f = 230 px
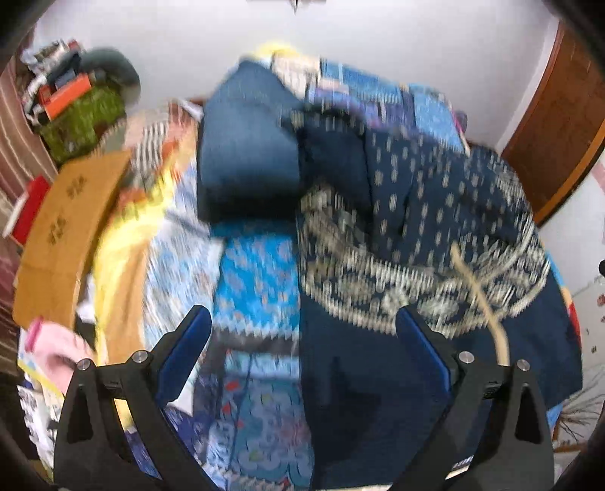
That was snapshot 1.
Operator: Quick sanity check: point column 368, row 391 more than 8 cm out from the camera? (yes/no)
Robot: yes
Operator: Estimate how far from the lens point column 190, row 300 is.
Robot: 26.5 cm
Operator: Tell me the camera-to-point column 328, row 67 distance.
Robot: 54.3 cm
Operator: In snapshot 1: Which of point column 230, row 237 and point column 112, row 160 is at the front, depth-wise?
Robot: point column 230, row 237
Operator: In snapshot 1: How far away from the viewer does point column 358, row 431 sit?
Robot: 16.5 cm
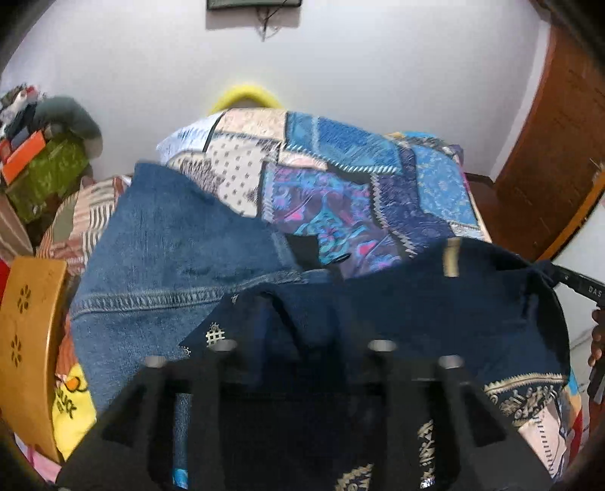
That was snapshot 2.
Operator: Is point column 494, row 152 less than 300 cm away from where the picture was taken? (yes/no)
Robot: yes
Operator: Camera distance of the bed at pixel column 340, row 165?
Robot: 42.2 cm
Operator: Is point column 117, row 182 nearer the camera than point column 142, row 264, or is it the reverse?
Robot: point column 142, row 264
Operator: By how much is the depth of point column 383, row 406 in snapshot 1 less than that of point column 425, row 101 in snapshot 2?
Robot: 86.5 cm
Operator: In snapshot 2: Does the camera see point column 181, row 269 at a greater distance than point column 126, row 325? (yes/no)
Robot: yes
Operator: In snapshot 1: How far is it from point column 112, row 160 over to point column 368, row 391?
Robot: 71.6 cm
